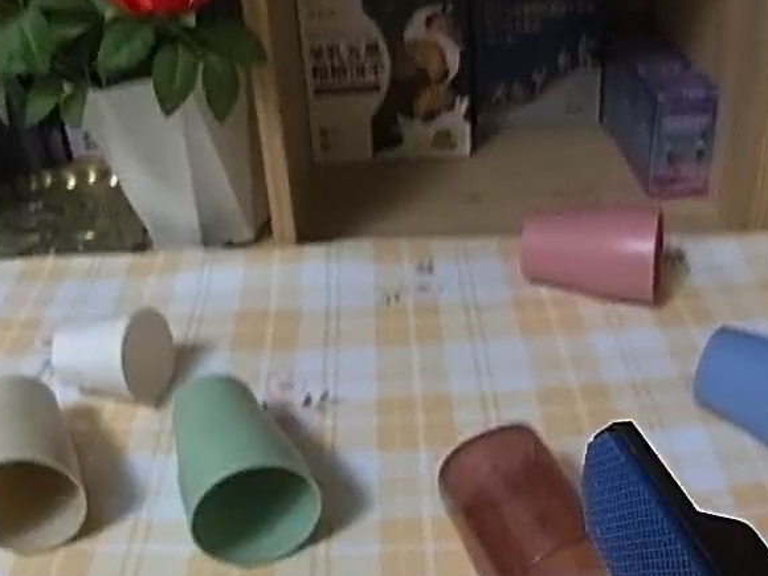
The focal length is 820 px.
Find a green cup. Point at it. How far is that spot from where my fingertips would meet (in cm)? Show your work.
Where the fingertips would meet: at (282, 456), depth ≈ 12.9 cm
Green cup: at (248, 509), depth ≈ 45.7 cm
Ahead = object depth - fingertip depth = 45.7 - 12.9 = 32.8 cm
Right of the fingertips ≈ -1.7 cm
Down from the fingertips ≈ 12.5 cm
Distance = √(ahead² + right² + down²) = √(32.8² + (-1.7)² + 12.5²) = 35.1 cm
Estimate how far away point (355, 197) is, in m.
0.830
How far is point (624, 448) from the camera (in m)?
0.102
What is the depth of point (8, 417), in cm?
46.3
